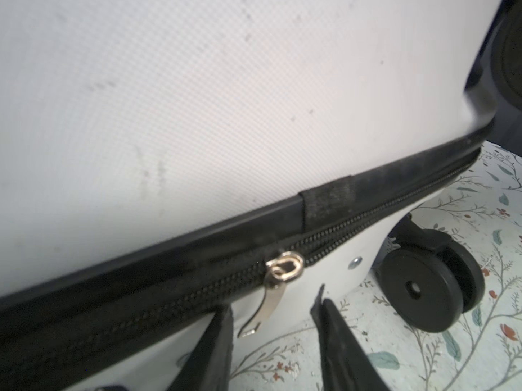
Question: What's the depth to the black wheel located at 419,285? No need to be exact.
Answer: 17 cm from the camera.

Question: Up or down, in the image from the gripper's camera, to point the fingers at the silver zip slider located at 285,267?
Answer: Up, in the camera frame.

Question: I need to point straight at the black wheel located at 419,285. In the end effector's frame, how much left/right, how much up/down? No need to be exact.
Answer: Move the gripper 11 cm to the right and 6 cm down.

